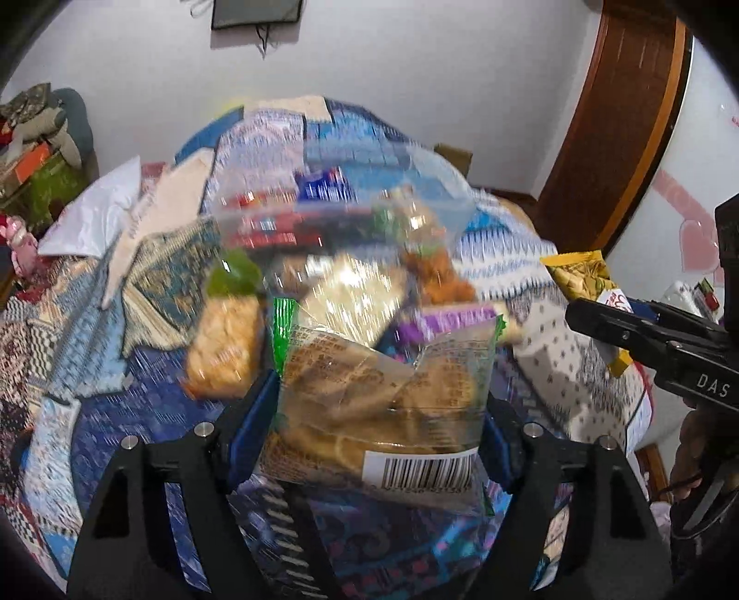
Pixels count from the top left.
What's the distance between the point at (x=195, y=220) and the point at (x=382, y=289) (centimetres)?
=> Somewhere around 28.2 cm.
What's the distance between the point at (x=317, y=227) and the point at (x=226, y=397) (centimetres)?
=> Somewhere around 16.4 cm.
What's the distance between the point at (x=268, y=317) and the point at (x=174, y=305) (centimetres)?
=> Somewhere around 10.5 cm.
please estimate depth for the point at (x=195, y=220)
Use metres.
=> About 0.312 m.
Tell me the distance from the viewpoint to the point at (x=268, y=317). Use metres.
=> Approximately 0.225 m.
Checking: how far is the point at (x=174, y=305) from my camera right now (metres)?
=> Roughly 0.227 m from the viewpoint.
